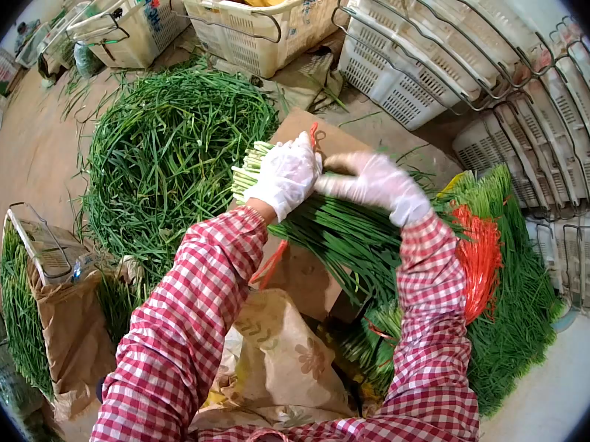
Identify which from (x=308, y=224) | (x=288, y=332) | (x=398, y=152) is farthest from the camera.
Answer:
(x=398, y=152)

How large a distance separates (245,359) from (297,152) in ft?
1.033

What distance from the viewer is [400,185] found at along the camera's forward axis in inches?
9.59

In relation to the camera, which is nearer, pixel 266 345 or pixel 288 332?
pixel 266 345

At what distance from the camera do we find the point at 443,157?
79.3 cm

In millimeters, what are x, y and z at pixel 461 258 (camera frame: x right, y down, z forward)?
(428, 95, 460)

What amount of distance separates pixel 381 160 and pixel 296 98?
588 millimetres

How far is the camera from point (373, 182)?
0.257 meters

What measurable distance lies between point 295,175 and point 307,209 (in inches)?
2.42

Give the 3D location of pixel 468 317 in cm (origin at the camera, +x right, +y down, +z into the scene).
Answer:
(45.1, 24.8, 41.5)

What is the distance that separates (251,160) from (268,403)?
371 mm

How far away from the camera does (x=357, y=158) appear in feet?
0.919

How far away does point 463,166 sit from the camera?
2.677 feet

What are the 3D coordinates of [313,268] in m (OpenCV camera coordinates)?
(0.035, 0.089, 0.417)

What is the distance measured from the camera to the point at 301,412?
21.9 centimetres

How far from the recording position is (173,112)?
0.509 metres

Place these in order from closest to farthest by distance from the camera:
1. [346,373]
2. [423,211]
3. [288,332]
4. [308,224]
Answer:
[423,211]
[288,332]
[308,224]
[346,373]

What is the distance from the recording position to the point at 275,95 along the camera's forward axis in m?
0.701

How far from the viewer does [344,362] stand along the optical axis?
0.678 metres

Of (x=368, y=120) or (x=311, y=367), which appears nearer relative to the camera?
(x=311, y=367)

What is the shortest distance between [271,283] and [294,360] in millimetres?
169

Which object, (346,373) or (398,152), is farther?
(398,152)

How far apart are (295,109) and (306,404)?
0.542m
